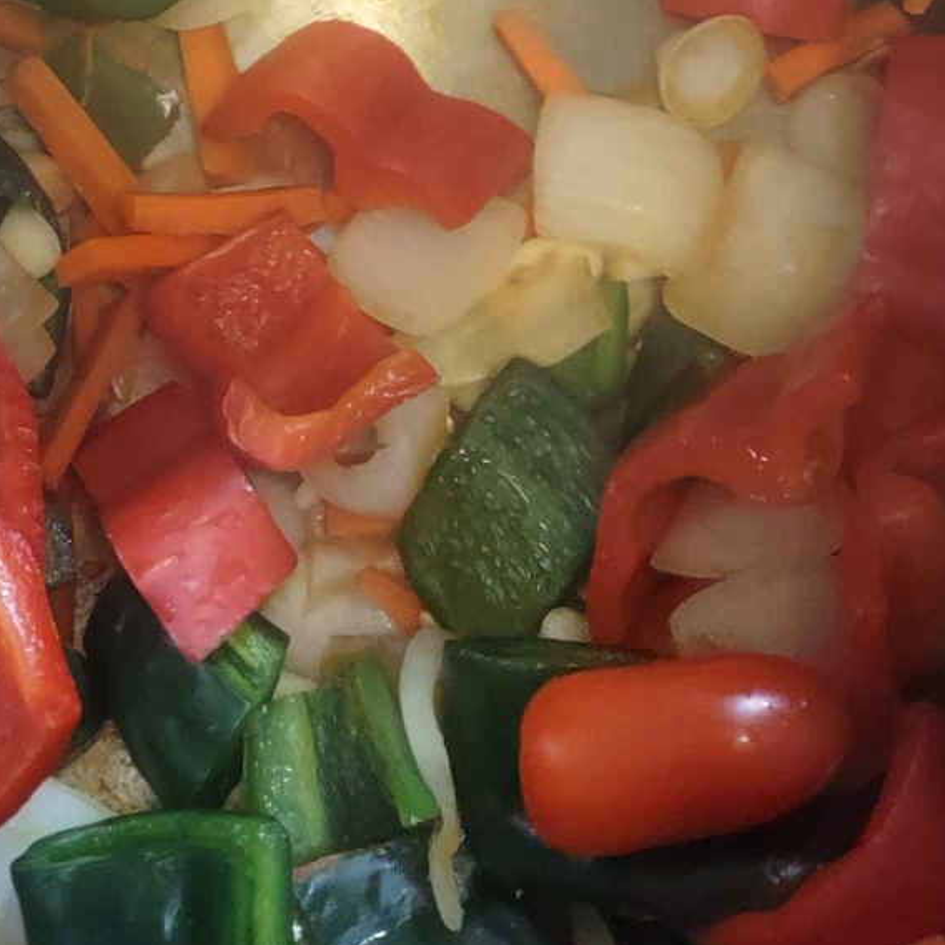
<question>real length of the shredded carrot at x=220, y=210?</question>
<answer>In real life, the shredded carrot at x=220, y=210 is about 1 in long.</answer>
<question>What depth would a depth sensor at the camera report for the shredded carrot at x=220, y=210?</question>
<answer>The z-distance from the camera to the shredded carrot at x=220, y=210 is 12 in.</answer>
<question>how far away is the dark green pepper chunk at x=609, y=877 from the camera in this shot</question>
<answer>The scene depth at the dark green pepper chunk at x=609, y=877 is 10 in.</answer>
